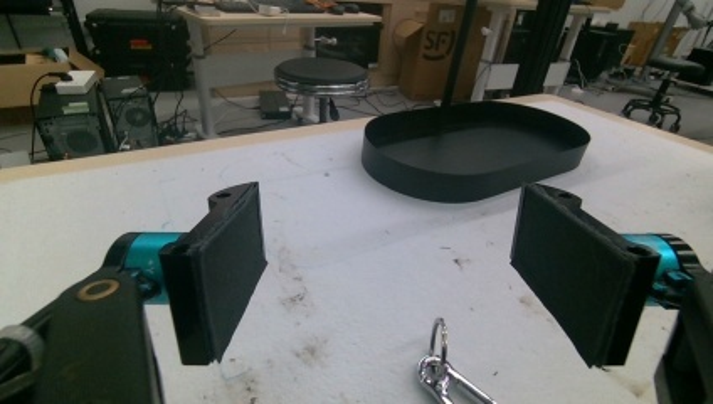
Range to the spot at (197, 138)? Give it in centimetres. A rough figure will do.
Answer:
180 centimeters
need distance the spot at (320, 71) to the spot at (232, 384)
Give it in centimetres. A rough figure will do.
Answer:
112 centimeters
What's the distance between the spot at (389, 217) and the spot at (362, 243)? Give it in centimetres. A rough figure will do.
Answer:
4 centimeters
